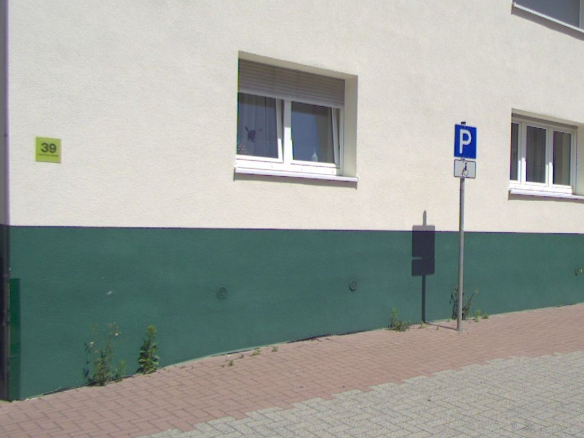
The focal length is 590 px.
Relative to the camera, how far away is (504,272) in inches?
339

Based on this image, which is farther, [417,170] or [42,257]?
[417,170]

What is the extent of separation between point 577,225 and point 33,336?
828 cm

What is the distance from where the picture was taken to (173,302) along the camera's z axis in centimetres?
608

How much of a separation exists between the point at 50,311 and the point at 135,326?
747mm

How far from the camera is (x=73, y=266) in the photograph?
5.63 metres

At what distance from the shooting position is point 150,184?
19.8ft

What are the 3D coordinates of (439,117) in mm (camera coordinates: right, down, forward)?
(2037, -1347, 7982)

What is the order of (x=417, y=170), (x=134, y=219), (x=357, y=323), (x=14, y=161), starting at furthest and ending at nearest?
1. (x=417, y=170)
2. (x=357, y=323)
3. (x=134, y=219)
4. (x=14, y=161)

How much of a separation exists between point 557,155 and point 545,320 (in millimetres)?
3725

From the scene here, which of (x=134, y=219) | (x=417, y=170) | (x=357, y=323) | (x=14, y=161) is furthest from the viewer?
(x=417, y=170)

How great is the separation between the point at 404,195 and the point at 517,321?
239 cm

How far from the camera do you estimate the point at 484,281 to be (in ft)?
27.6

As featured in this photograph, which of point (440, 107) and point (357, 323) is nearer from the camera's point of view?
point (357, 323)

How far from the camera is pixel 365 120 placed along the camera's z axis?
7.35 m

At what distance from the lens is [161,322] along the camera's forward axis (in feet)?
19.8

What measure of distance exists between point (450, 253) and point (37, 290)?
202 inches

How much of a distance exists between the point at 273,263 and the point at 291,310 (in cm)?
58

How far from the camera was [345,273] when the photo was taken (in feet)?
23.5

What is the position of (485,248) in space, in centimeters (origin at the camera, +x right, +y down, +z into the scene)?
(285, 41, 842)

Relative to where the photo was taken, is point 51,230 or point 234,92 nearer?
point 51,230

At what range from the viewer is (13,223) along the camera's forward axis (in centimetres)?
542

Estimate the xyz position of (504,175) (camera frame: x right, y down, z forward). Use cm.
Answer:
(324, -63, 866)
